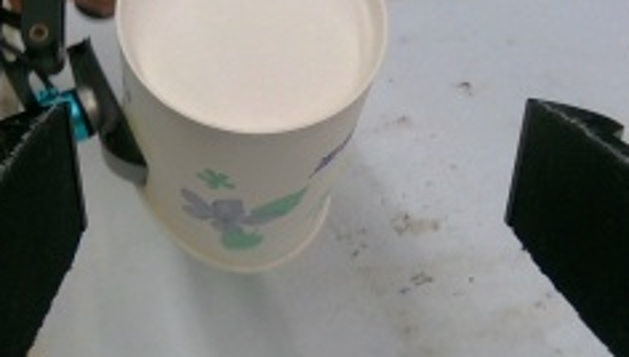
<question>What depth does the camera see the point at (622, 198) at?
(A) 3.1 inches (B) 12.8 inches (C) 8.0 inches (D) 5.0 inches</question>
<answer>(A) 3.1 inches</answer>
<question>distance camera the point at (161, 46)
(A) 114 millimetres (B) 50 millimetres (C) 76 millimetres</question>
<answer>(A) 114 millimetres</answer>
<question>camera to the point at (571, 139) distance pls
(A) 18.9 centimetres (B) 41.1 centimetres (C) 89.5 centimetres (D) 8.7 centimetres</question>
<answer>(D) 8.7 centimetres</answer>
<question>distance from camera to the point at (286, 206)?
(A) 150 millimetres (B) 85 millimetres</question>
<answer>(A) 150 millimetres</answer>
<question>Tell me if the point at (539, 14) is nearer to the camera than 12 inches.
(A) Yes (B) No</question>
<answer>(B) No</answer>
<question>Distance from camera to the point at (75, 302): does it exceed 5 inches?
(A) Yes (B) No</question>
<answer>(A) Yes</answer>
